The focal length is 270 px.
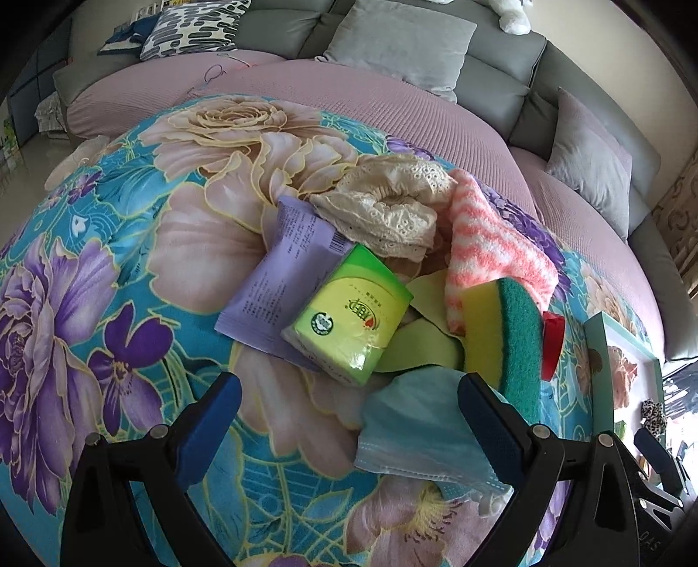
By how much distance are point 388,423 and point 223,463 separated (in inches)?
3.30

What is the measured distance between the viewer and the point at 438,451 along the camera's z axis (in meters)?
0.096

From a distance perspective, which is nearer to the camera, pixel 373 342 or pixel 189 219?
pixel 373 342

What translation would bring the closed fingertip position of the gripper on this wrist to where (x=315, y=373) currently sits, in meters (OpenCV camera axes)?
(-0.018, 0.005, 0.012)

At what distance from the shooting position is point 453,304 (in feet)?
0.490

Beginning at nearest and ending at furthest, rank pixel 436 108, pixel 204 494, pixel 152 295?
pixel 204 494
pixel 152 295
pixel 436 108

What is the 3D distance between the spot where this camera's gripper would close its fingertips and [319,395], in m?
0.023

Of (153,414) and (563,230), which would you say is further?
(563,230)

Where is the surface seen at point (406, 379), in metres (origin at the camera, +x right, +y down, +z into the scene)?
(0.028, 0.038, 0.124)

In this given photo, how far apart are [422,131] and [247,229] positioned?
1.130 ft

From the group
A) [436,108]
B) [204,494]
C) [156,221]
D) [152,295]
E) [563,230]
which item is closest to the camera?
[204,494]

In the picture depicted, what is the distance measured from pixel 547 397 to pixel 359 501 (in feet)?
0.552

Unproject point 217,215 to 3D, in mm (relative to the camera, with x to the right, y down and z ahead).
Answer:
(-92, -60, 167)

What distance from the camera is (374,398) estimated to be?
5.13 inches

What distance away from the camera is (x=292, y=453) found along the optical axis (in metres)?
0.117

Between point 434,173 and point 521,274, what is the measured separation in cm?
9.8

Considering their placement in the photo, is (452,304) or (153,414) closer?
(153,414)

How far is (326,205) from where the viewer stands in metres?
0.165

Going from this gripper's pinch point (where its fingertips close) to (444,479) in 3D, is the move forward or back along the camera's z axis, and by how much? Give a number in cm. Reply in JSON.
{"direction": "back", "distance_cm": 3.6}

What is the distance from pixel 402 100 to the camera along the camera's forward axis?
0.416m

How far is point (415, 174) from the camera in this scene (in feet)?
0.552

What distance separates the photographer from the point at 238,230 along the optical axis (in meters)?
0.167

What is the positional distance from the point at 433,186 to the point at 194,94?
1.698 feet

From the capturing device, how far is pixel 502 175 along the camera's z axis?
368mm

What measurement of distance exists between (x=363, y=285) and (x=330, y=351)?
39mm

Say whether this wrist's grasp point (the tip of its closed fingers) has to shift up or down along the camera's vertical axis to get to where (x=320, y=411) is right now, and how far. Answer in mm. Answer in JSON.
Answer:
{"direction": "down", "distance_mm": 24}

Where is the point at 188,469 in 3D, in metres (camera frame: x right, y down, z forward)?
(-0.046, 0.049, 0.056)
